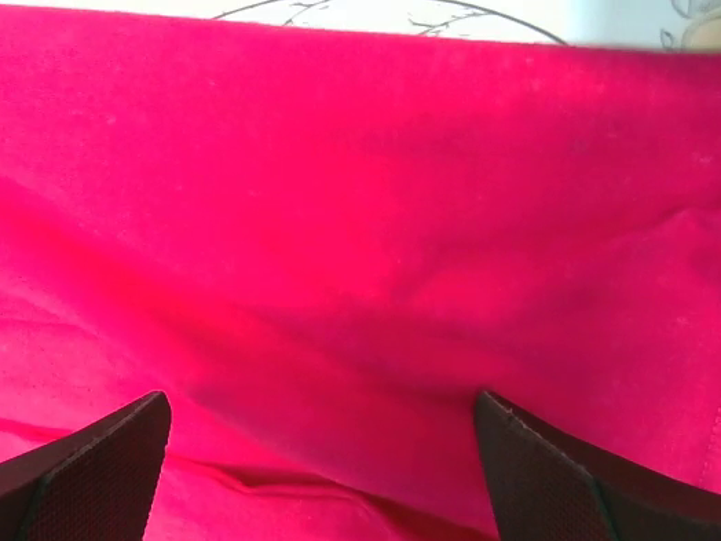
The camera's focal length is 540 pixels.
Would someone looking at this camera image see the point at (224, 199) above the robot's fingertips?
yes
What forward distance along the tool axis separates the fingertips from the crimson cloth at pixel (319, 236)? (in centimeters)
4.2 cm
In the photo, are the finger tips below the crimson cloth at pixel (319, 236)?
yes
